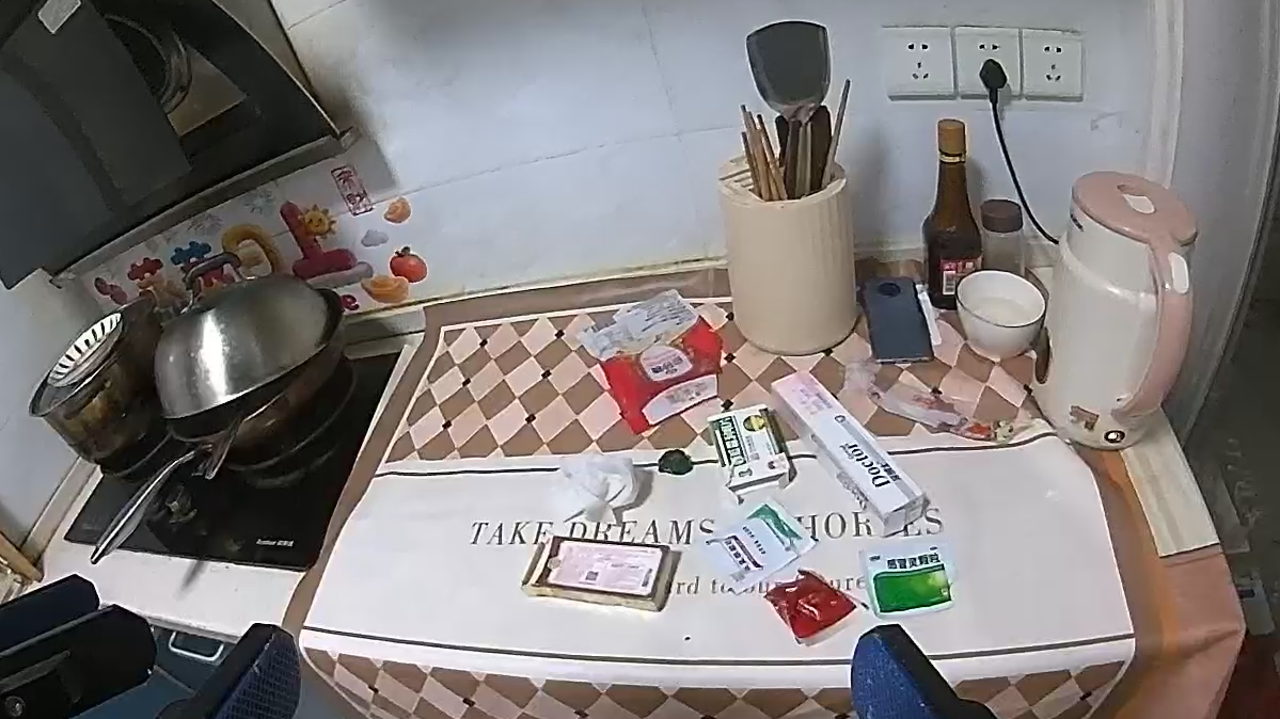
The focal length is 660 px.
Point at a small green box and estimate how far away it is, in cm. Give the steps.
Position in the image: (752, 447)
Edges: (719, 460), (784, 439)
Size in the image = √((784 - 719)² + (460 - 439)²) = 68 px
Actual size ≈ 7.2 cm
Distance = focal length · actual size / size in the image = 660 · 7.2 / 68 = 69.9 cm
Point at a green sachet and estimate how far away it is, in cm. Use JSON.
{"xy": [906, 580], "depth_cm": 50.4}
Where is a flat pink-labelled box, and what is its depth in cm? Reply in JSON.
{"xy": [601, 572], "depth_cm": 60.9}
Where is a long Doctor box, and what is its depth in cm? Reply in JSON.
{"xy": [848, 454], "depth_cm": 60.8}
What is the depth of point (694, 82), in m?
0.682
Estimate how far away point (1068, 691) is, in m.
0.419
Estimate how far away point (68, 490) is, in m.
1.034
